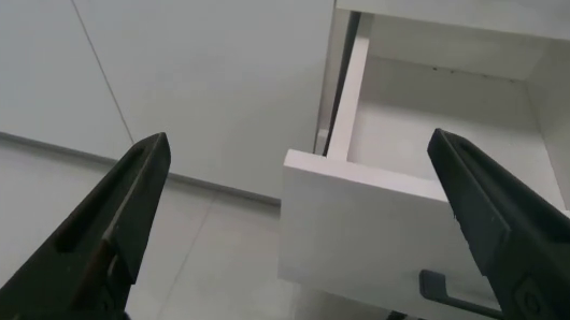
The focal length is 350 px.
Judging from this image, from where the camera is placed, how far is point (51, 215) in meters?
0.853

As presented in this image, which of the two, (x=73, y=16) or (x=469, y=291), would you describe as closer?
(x=469, y=291)

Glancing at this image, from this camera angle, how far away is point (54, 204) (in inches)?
34.28

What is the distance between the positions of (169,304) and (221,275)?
0.121 metres

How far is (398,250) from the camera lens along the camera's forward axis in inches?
12.34

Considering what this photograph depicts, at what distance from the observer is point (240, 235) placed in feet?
2.768

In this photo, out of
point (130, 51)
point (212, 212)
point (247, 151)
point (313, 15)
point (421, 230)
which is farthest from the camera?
point (212, 212)

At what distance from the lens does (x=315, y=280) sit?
403 mm

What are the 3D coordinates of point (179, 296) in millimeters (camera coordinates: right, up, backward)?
(-229, -294, -745)

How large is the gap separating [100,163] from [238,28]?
67.1cm

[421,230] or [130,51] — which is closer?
[421,230]

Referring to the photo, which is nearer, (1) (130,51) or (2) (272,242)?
(1) (130,51)

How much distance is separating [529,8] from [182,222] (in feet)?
2.536

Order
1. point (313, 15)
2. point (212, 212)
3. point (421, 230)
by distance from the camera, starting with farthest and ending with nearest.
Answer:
point (212, 212) > point (313, 15) > point (421, 230)

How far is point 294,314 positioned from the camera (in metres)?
0.734

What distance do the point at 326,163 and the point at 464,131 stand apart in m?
0.389

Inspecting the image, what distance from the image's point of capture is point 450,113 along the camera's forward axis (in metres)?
0.590

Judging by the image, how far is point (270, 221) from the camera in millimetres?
871

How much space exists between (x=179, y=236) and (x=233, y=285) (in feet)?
0.595

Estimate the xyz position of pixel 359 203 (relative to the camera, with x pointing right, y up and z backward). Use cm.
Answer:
(5.7, -3.4, -27.8)

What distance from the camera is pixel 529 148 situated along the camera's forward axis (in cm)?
54.4

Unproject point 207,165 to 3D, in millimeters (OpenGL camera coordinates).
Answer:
(-173, -13, -763)

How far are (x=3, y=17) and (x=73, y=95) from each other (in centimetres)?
16.7
